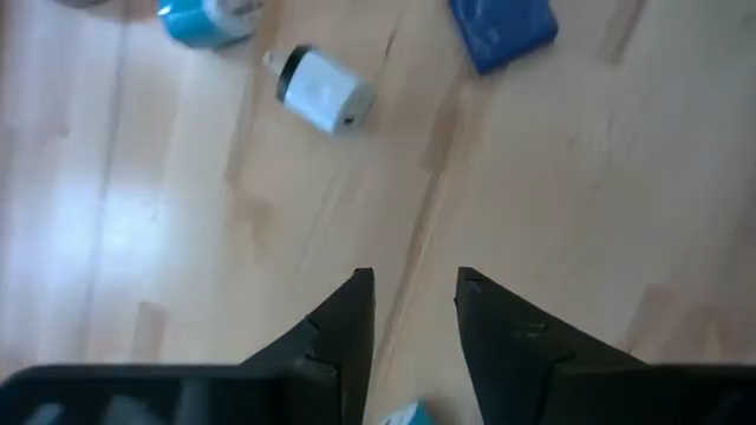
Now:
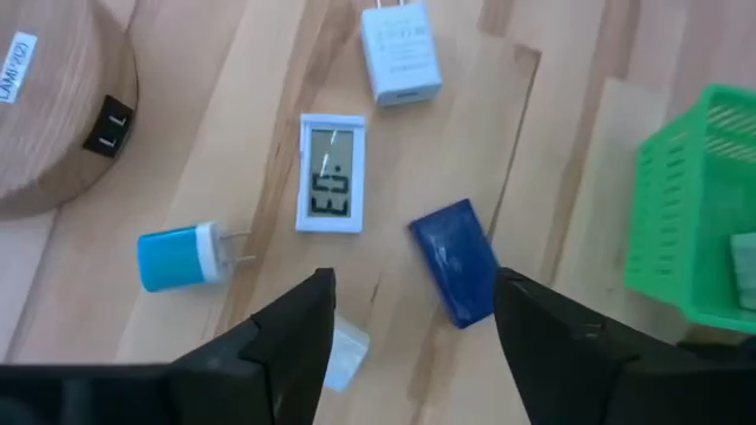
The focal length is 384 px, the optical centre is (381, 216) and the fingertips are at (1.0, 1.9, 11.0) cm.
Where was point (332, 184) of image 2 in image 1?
out of view
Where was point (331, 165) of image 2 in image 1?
out of view
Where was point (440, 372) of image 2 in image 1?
[461, 139]
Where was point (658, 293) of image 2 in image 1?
out of view
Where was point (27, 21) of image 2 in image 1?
out of view
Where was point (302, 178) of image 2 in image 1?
out of view
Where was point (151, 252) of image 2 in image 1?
out of view
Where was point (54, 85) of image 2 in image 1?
out of view
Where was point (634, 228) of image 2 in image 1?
out of view
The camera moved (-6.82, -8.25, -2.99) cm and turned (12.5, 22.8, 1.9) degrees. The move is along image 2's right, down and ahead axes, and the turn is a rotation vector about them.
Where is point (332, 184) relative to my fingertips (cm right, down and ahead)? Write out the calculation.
Same point in image 1: out of view, so can't triangulate
Depth by eye ≈ 20.1 cm
Right of the camera = (x − centre x) × depth / focal length = (332 − 381) × 20.1 / 384 = -2.6 cm
Down from the camera = (y − centre y) × depth / focal length = (184 − 216) × 20.1 / 384 = -1.7 cm
From the fingertips = (right, down, depth) − fingertips = (-2.6, -1.7, 20.1) − (1.0, 1.9, 11.0) = (-3.6, -3.6, 9.1) cm
Would closing now pinch that exact spot? no
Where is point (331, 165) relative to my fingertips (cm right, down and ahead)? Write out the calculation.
Same point in image 1: out of view, so can't triangulate
Depth by eye ≈ 20.2 cm
Right of the camera = (x − centre x) × depth / focal length = (331 − 381) × 20.2 / 384 = -2.6 cm
Down from the camera = (y − centre y) × depth / focal length = (165 − 216) × 20.2 / 384 = -2.7 cm
From the fingertips = (right, down, depth) − fingertips = (-2.6, -2.7, 20.2) − (1.0, 1.9, 11.0) = (-3.6, -4.6, 9.2) cm
Would closing now pinch that exact spot? no
